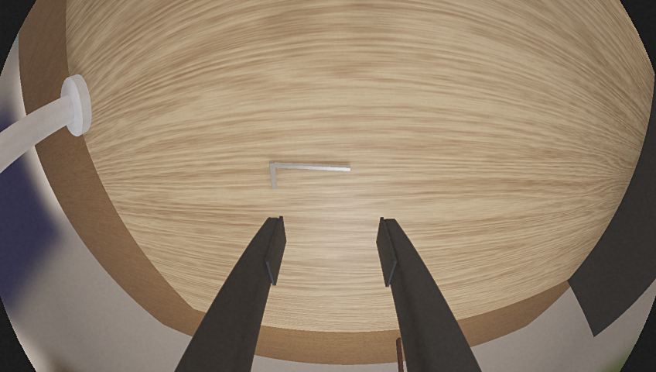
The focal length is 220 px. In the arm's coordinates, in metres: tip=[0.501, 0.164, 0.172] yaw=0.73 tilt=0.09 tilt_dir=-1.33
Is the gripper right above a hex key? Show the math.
Hex key: pixel (302, 166)
Where the gripper would land: (336, 150)
Error right in the picture ≈ -0.028 m
Error up in the picture ≈ -0.013 m
Picture right, in the arm's axes = (cos(yaw), sin(yaw)) = (cos(0.73), sin(0.73)) = (0.745, 0.667)
Picture up, in the arm's axes = (-sin(yaw), cos(yaw)) = (-0.667, 0.745)
Move = error right × picture right + error up × picture up = -0.028 × (0.745, 0.667) + (-0.013) × (-0.667, 0.745) = (-0.012, -0.028) m
Target = tip + move = (0.501, 0.164) + (-0.012, -0.028) = (0.489, 0.136) m
Length of the move = √((-0.012)² + (-0.028)²) = 0.030 m
Lined up (within 0.02 m)? 0.030 ≥ 0.02, so no
